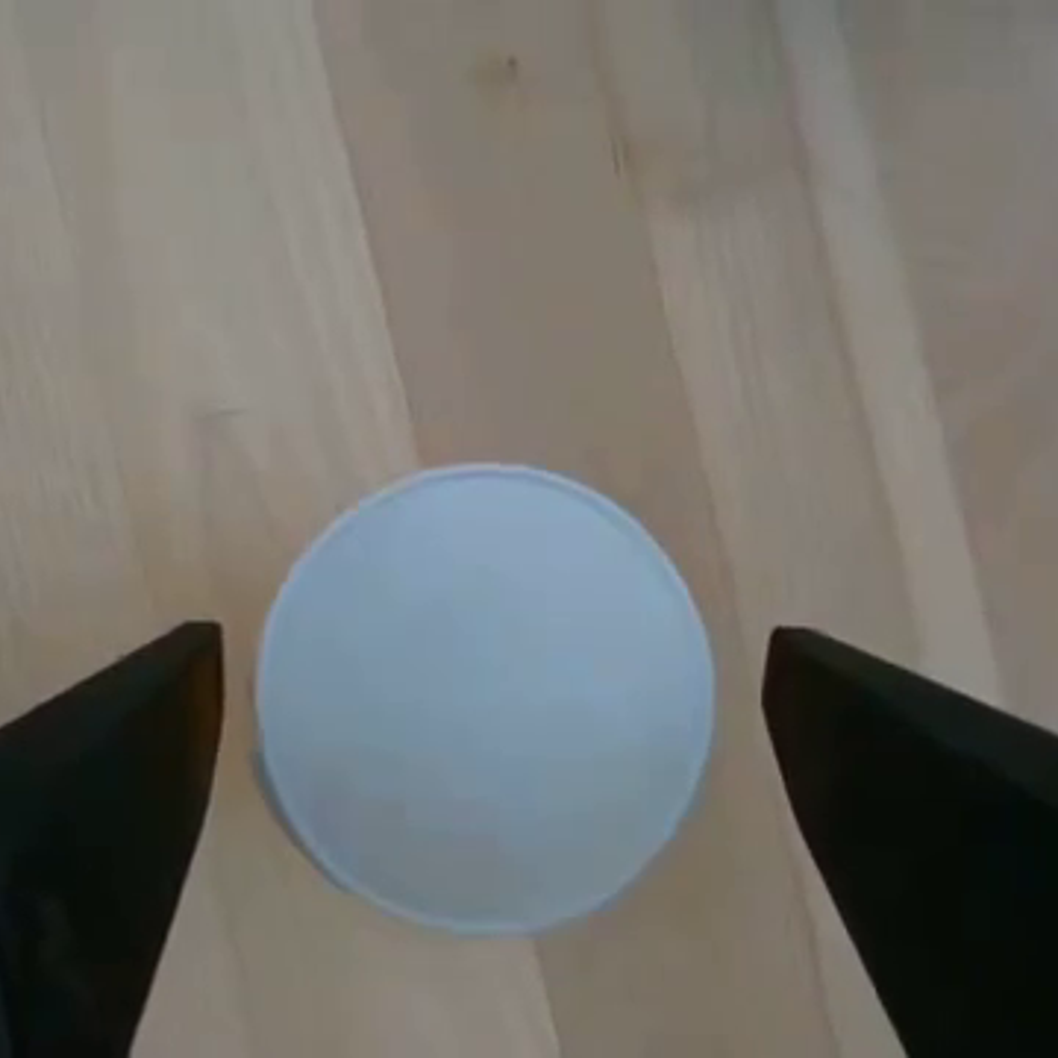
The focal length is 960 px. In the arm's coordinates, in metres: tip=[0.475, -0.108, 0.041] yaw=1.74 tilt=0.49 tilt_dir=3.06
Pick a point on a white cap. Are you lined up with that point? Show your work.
White cap: pixel (486, 671)
Going straight down, the gripper lands at: (497, 690)
Gap right in the picture ≈ -0.007 m
Gap up in the picture ≈ 0.003 m
Picture right, in the arm's axes = (cos(yaw), sin(yaw)) = (cos(1.74), sin(1.74)) = (-0.168, 0.986)
Picture up, in the arm's axes = (-sin(yaw), cos(yaw)) = (-0.986, -0.168)
Move = gap right × picture right + gap up × picture up = -0.007 × (-0.168, 0.986) + 0.003 × (-0.986, -0.168) = (-0.002, -0.007) m
Target = tip + move = (0.475, -0.108) + (-0.002, -0.007) = (0.473, -0.115) m
Length of the move = √((-0.002)² + (-0.007)²) = 0.007 m
Lined up (within 0.02 m)? 0.007 < 0.02, so yes
